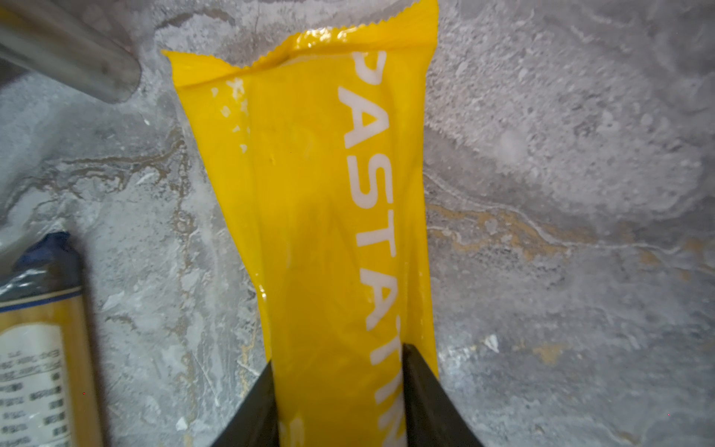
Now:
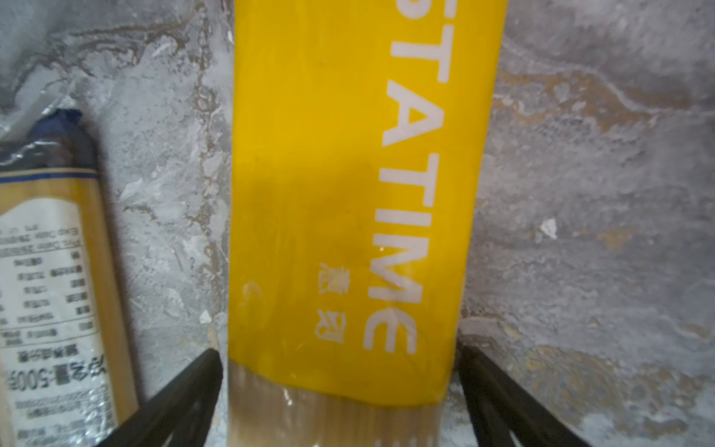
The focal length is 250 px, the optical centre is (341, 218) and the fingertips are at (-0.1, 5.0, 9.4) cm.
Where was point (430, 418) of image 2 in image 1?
out of view
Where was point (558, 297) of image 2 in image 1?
[505, 406]
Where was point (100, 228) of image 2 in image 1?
[81, 343]
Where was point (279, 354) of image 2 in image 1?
out of view
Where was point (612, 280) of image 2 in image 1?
[550, 390]
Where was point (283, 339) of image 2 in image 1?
out of view
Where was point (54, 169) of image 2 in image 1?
[39, 296]
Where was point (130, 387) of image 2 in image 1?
out of view
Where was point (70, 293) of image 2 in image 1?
[48, 415]
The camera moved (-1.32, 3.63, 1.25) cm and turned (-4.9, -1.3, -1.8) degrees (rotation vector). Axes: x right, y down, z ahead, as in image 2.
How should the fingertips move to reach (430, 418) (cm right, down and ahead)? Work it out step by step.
Match in image 1: out of view, so can't triangulate
Estimated depth ≈ 7.6 cm
Right of the camera ≈ 2.8 cm
Down from the camera ≈ 5.7 cm
From the fingertips = (right, down, depth) − fingertips = (2.8, 5.7, 7.6) − (-0.1, 5.0, 9.4) = (2.9, 0.7, -1.8) cm
Between the fingers? maybe
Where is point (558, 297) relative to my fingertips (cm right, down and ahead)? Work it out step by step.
Match in image 1: (505, 406)
Lens distortion: small
With the camera's turn undone = (505, 406) rotated by (4.9, 1.3, 1.8) degrees = (498, 382)
Shift in y = 382 − 297 = 85 px
Pixels from centre = 382 − 218 = 164 px
Depth = (focal length × move down − pixels from centre × move ahead) ÷ shift = (250 × 3.63 − 164 × 1.25) ÷ 85 = (907.5 − 205) ÷ 85 = 702.5 ÷ 85 = 8.3 cm
Right of the camera = (x − centre x) × depth ÷ focal length = (558 − 341) × 8.3 ÷ 250 = 7.2 cm
Down from the camera = (y − centre y) × depth ÷ focal length = (297 − 218) × 8.3 ÷ 250 = 2.6 cm
From the fingertips = (right, down, depth) − fingertips = (7.2, 2.6, 8.3) − (-0.1, 5.0, 9.4) = (7.3, -2.4, -1.1) cm
Between the fingers? no
